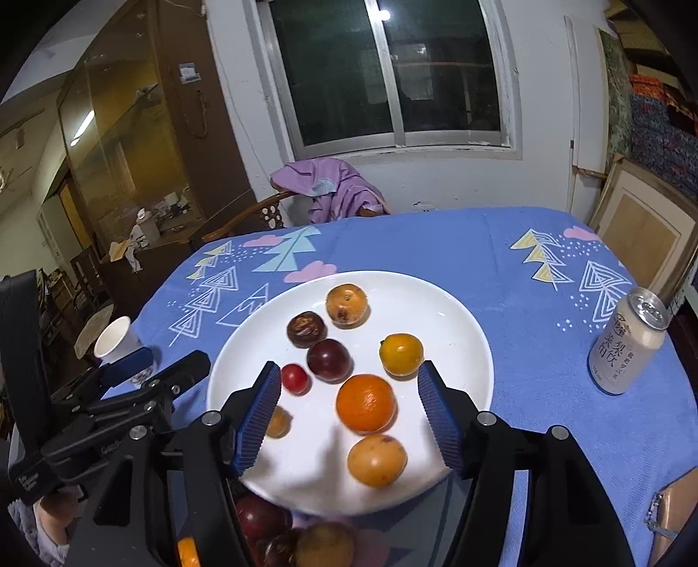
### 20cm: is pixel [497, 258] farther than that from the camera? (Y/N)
Y

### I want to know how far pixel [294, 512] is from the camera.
~15.5cm

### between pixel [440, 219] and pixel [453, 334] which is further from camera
pixel [440, 219]

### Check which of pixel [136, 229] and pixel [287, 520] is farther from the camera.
pixel [136, 229]

